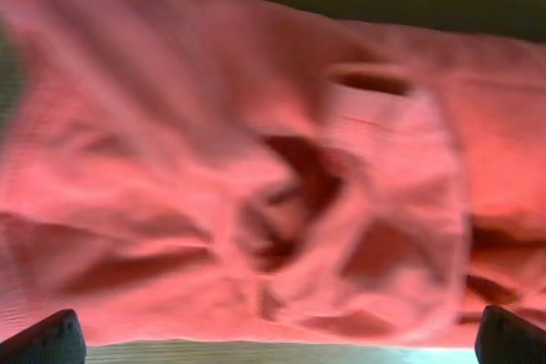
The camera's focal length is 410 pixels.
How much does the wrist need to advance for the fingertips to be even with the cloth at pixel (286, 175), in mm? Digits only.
63
